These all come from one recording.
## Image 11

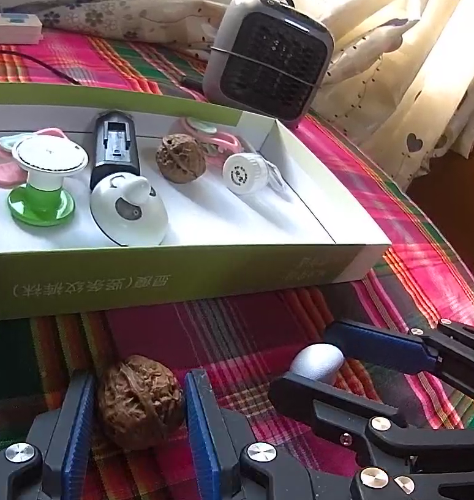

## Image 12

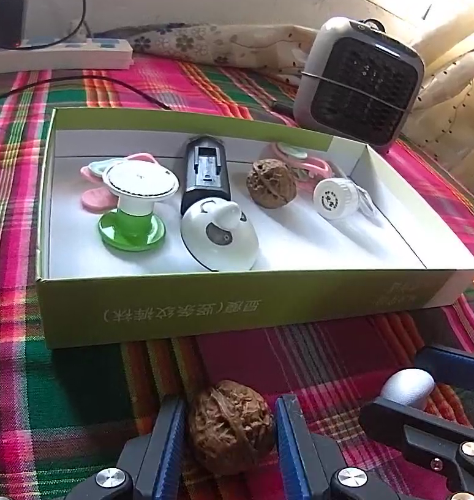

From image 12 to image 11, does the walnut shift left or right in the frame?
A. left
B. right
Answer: A
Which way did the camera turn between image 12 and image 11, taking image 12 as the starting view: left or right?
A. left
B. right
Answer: B
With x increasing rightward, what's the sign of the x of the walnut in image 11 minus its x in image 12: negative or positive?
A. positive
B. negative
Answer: B
